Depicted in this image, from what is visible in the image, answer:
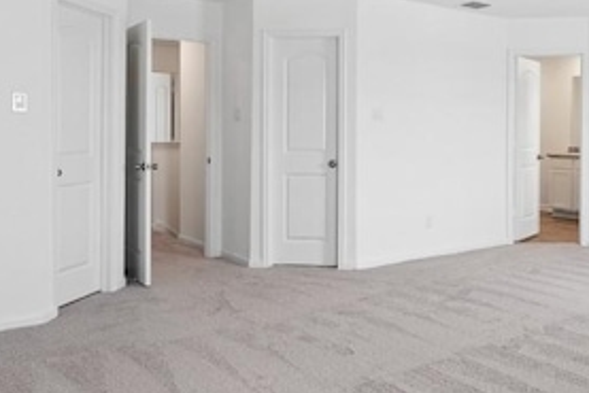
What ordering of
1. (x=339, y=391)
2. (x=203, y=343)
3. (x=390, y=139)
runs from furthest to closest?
(x=390, y=139) → (x=203, y=343) → (x=339, y=391)

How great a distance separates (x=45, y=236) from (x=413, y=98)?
3.23 m

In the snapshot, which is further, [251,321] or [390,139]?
[390,139]

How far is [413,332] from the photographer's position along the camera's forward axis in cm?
384

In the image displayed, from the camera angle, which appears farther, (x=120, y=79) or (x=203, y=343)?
(x=120, y=79)

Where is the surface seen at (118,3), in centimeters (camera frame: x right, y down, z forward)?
(-125, -142, 494)

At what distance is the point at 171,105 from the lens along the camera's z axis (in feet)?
26.4

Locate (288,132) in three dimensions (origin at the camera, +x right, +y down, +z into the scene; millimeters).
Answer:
(-27, -573, 5823)

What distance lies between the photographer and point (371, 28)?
5.61 m

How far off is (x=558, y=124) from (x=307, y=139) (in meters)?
5.13

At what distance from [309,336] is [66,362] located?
1242 mm

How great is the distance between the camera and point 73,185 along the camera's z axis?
4822 mm

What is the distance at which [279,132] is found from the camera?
5.82m

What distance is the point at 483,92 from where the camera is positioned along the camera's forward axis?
6.41 metres

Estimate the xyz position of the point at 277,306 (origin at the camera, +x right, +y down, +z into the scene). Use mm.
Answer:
(-82, 729, 4545)

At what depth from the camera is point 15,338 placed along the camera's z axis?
411cm

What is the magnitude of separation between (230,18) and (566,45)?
340 centimetres

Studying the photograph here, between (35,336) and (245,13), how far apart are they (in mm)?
3096

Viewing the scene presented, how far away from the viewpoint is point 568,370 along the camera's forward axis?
10.2 feet

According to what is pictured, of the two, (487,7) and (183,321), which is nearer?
(183,321)

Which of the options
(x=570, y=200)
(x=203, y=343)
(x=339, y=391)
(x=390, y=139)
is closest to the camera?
(x=339, y=391)

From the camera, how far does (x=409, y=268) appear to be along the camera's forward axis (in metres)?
5.62

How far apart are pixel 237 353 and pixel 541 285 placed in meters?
2.49
